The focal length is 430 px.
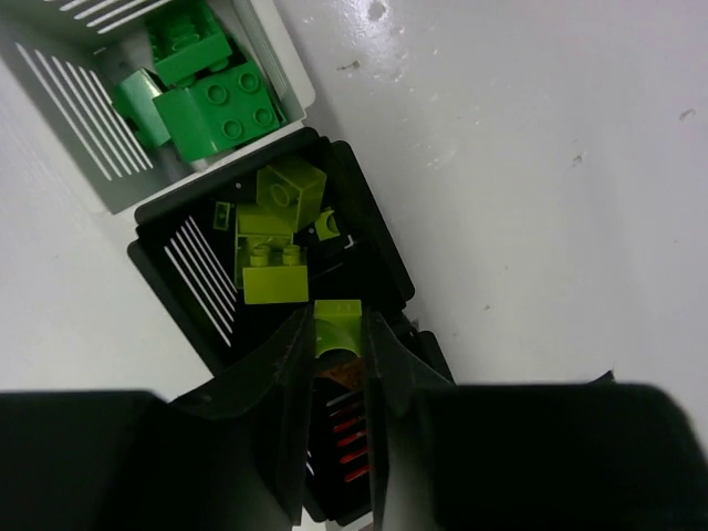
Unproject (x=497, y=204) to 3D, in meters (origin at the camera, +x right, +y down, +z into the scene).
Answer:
(0.089, -0.040, 0.278)

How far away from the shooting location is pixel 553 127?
0.889 feet

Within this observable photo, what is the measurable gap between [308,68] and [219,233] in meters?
0.10

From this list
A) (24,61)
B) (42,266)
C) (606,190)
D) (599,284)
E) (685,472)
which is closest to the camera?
(685,472)

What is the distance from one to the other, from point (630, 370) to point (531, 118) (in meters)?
0.22

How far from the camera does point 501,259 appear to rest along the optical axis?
0.952 feet

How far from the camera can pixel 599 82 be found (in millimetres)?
268

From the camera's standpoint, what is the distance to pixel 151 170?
206 mm

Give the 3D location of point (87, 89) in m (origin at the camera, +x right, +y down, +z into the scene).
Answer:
(-0.113, -0.074, 0.179)

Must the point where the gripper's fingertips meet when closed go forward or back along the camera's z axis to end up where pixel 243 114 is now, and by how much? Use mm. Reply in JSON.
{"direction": "forward", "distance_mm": 50}

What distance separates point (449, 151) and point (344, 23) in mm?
92

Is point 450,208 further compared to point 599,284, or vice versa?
point 599,284

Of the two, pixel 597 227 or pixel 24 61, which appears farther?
pixel 597 227

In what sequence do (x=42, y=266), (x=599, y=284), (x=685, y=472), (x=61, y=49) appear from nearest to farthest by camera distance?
1. (x=685, y=472)
2. (x=61, y=49)
3. (x=42, y=266)
4. (x=599, y=284)

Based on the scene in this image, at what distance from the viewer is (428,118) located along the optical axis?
0.832 feet

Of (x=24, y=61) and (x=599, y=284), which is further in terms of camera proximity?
(x=599, y=284)

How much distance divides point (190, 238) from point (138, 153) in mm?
45

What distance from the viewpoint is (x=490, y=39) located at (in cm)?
24.8

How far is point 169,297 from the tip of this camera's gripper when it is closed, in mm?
61

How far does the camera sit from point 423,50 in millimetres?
242

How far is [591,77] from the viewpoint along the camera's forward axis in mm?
267

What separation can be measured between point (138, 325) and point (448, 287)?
0.20 m

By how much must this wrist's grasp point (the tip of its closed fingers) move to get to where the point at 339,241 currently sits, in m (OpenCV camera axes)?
(-0.005, -0.033, 0.118)

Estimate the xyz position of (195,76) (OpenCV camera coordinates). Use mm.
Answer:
(-70, -82, 186)

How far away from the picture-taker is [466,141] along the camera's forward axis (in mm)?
262

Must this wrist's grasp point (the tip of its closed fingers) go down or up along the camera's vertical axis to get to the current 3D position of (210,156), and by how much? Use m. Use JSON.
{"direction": "up", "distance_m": 0.070}

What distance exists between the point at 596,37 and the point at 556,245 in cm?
13.0
